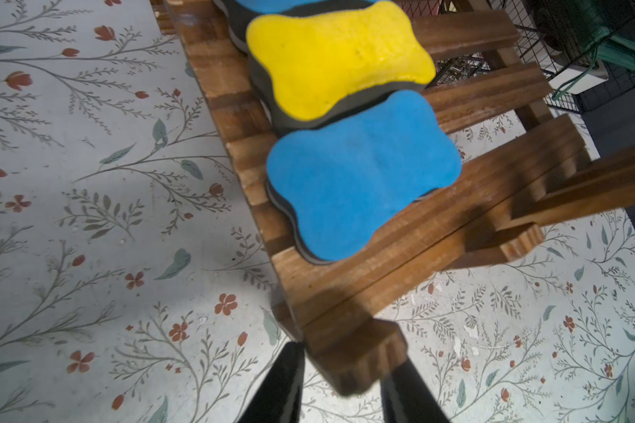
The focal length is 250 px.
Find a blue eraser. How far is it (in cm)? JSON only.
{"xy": [347, 171], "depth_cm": 8.2}
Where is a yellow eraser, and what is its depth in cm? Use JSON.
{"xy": [325, 57], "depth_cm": 9.0}
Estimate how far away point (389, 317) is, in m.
0.243
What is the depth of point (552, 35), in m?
0.364
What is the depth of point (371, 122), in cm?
8.9
